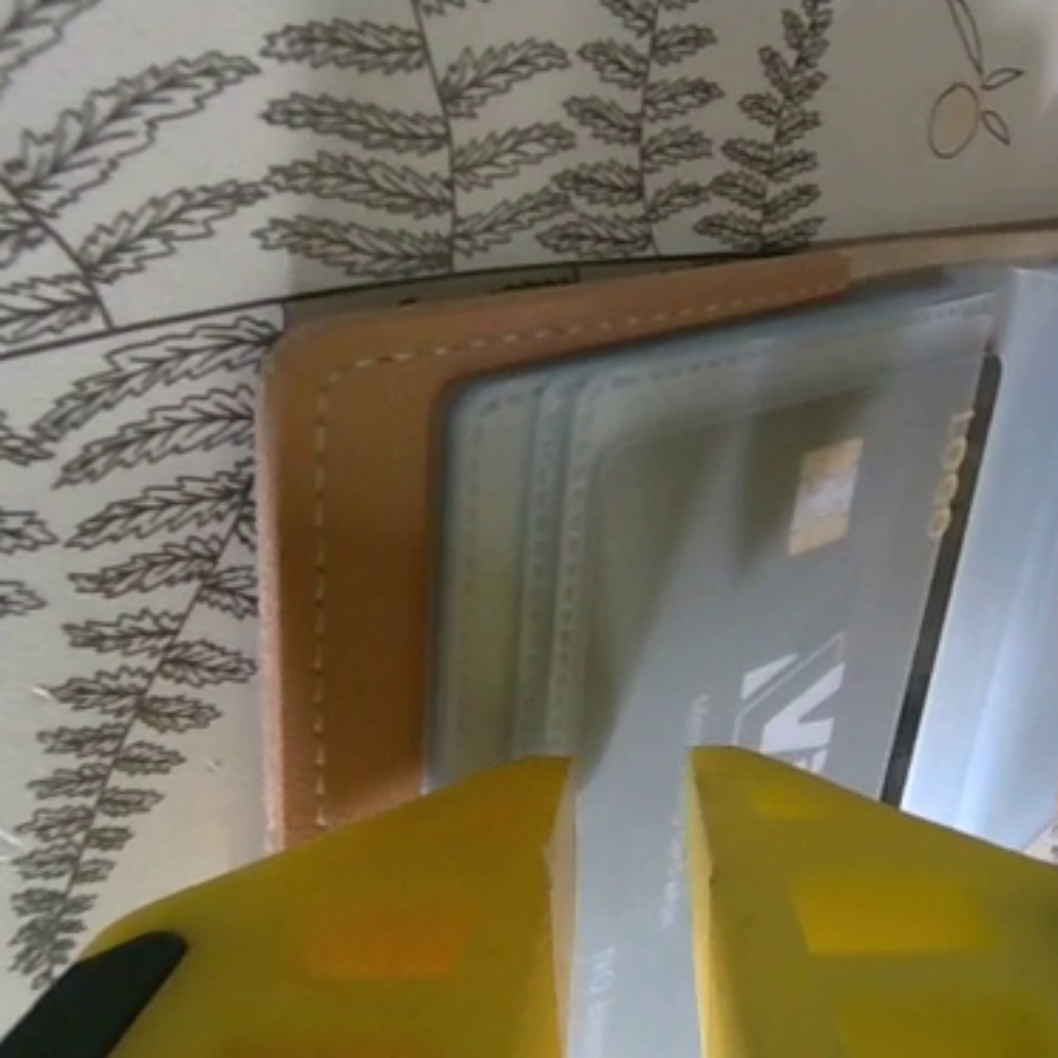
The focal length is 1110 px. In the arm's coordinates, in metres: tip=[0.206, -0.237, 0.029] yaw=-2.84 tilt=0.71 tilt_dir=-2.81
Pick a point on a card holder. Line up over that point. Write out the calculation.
Card holder: at (361, 571)
Spot straight below the gripper: (594, 773)
Gap right in the picture ≈ -0.017 m
Gap up in the picture ≈ 0.026 m
Picture right, in the arm's axes = (cos(yaw), sin(yaw)) = (cos(-2.84), sin(-2.84)) = (-0.955, -0.297)
Picture up, in the arm's axes = (-sin(yaw), cos(yaw)) = (0.297, -0.955)
Move = gap right × picture right + gap up × picture up = -0.017 × (-0.955, -0.297) + 0.026 × (0.297, -0.955) = (0.024, -0.020) m
New position = tip + move = (0.206, -0.237) + (0.024, -0.020) = (0.230, -0.257) m
Length of the move = √(0.024² + (-0.020)²) = 0.031 m
Lined up before moving (within 0.02 m)? 0.031 ≥ 0.02, so no
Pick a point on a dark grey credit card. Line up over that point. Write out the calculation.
Dark grey credit card: at (801, 628)
Spot straight below the gripper: (594, 773)
Gap right in the picture ≈ 0.026 m
Gap up in the picture ≈ 0.003 m
Picture right, in the arm's axes = (cos(yaw), sin(yaw)) = (cos(-2.84), sin(-2.84)) = (-0.955, -0.297)
Picture up, in the arm's axes = (-sin(yaw), cos(yaw)) = (0.297, -0.955)
Move = gap right × picture right + gap up × picture up = 0.026 × (-0.955, -0.297) + 0.003 × (0.297, -0.955) = (-0.024, -0.011) m
New position = tip + move = (0.206, -0.237) + (-0.024, -0.011) = (0.182, -0.248) m
Length of the move = √((-0.024)² + (-0.011)²) = 0.026 m
Lined up before moving (within 0.02 m)? 0.026 ≥ 0.02, so no
